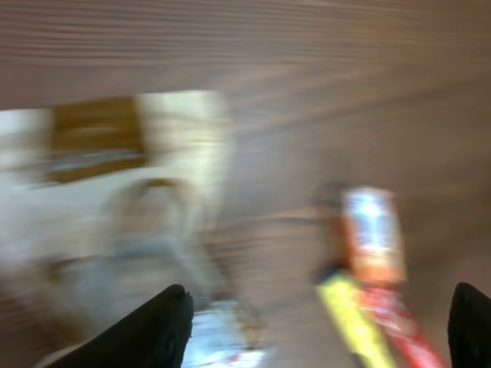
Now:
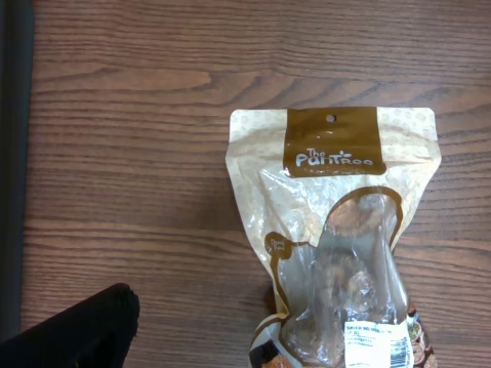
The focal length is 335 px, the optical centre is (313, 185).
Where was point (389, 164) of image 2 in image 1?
[164, 153]
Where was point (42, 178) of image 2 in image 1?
out of view
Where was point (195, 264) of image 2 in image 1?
out of view
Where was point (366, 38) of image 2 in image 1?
[121, 18]
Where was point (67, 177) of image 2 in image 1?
out of view
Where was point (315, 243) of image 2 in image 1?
[93, 254]
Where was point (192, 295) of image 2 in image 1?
out of view
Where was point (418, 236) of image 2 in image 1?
[220, 219]
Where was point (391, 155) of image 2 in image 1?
[166, 143]
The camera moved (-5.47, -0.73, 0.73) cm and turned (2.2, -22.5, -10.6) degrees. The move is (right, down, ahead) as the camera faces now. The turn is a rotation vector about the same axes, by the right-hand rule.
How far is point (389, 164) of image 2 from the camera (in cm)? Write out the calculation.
In image 1: (164, 153)
Lens distortion: small
With the camera's turn undone = (164, 153) rotated by (-2.2, 22.5, 10.6) degrees = (310, 155)
Shift in x = 310 − 389 = -79 px
Pixels from centre = 310 − 313 = -3 px
Depth = (focal length × move right − pixels from centre × move ahead) ÷ shift = (335 × (-5.47) − (-3) × 0.73) ÷ (-79) = (-1832.45 − (-2.19)) ÷ (-79) = -1830.26 ÷ (-79) = 23.2 cm
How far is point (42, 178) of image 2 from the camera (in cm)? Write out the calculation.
In image 1: out of view, so can't triangulate
Depth by eye ≈ 25.9 cm
